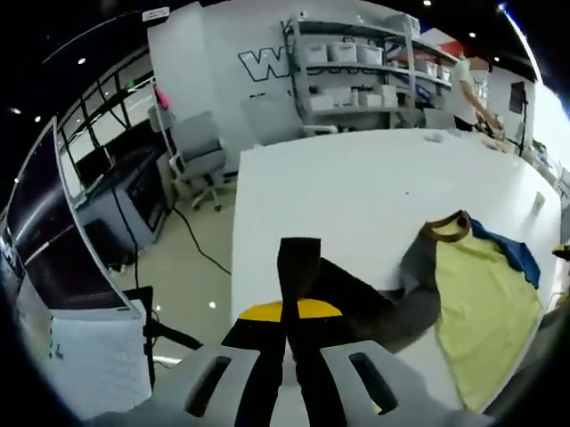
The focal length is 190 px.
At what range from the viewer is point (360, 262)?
328 mm

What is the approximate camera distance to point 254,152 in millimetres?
865

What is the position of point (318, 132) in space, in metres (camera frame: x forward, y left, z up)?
(1.402, -0.236, 0.638)

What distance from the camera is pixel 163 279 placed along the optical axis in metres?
1.283

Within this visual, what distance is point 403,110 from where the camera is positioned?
1.901 m

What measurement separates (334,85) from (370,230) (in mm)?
2577

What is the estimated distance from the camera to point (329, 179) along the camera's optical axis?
0.572 metres

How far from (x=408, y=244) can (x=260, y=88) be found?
8.074 feet

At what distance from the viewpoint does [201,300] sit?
1.133m

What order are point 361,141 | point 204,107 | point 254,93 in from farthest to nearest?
1. point 254,93
2. point 204,107
3. point 361,141

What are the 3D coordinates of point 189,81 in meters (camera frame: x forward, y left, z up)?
(1.575, 1.154, 1.531)

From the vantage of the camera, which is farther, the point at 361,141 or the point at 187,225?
the point at 187,225

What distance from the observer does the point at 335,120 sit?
2370mm

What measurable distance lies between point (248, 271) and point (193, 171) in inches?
68.23

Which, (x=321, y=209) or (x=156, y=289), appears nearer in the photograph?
(x=321, y=209)

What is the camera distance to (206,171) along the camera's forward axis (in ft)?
5.721

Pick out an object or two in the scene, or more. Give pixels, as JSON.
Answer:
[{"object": "person", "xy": [468, 84]}, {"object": "grey sleeve", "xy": [413, 311]}]

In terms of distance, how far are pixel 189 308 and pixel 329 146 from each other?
4.419 feet
